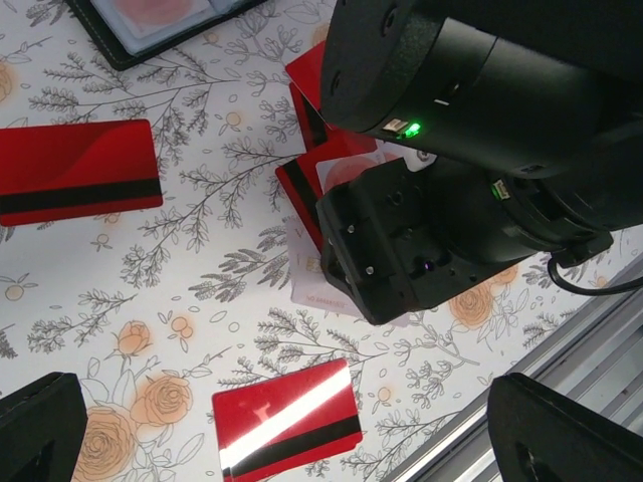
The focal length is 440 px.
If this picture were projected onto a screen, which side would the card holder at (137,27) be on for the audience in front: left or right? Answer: Left.
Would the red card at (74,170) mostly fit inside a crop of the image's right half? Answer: No.
